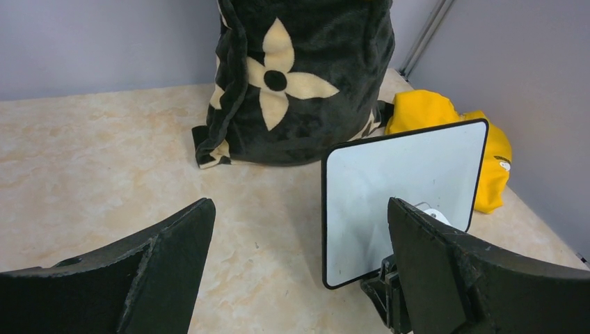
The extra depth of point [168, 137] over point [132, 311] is 46.2 cm.
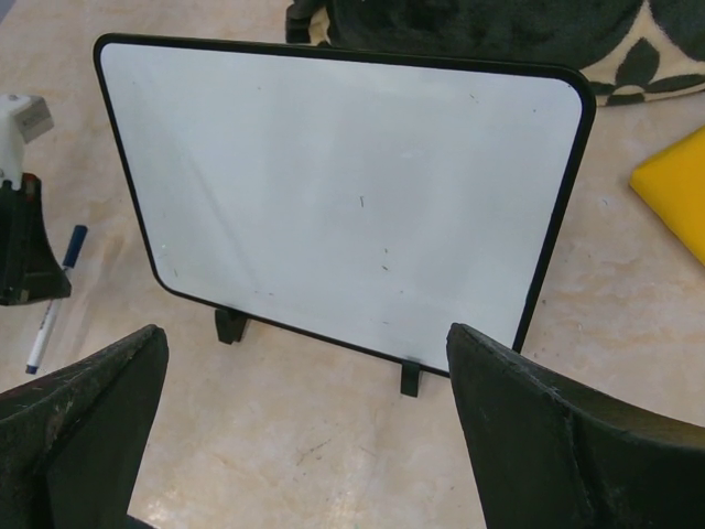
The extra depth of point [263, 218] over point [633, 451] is 25.9 cm.
